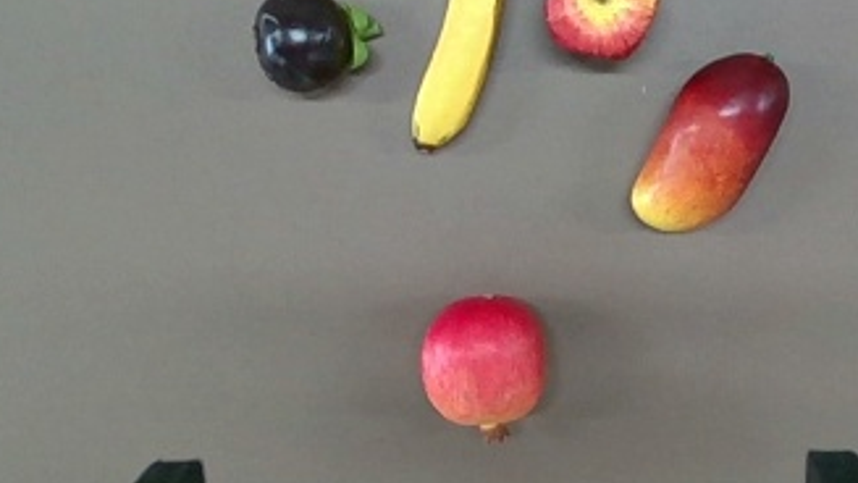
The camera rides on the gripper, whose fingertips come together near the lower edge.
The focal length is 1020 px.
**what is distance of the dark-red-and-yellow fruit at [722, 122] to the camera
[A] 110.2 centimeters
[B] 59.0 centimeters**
B

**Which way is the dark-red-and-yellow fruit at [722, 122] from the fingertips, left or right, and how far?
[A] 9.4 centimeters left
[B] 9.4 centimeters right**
B

